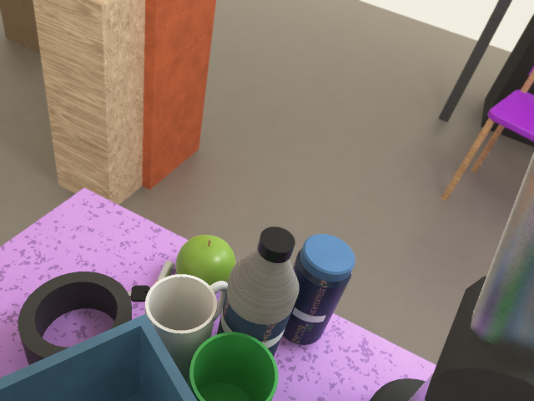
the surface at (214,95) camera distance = 2374 millimetres
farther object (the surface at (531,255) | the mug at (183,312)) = The mug at (183,312)
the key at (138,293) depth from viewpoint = 522 millimetres
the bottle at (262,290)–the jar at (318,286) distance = 85 millimetres
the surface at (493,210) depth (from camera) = 2073 millimetres
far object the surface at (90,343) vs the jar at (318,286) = The jar at (318,286)
